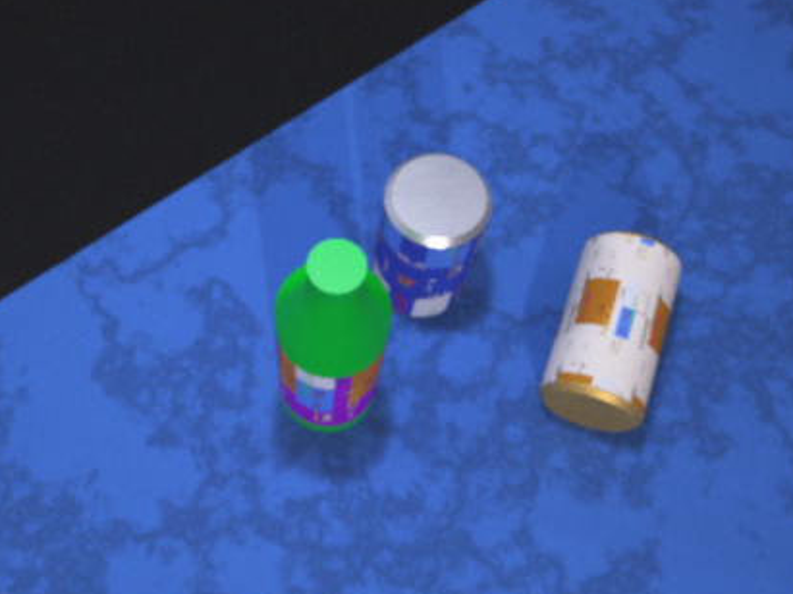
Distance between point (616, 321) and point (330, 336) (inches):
8 in
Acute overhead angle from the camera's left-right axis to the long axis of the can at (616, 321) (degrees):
70 deg
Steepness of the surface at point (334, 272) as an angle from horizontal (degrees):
0 deg
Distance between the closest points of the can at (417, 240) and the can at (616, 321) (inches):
3 in
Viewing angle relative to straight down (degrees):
23 deg
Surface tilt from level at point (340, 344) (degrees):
63 deg
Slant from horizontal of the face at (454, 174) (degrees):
0 deg
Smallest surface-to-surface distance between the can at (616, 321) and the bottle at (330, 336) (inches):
4 in
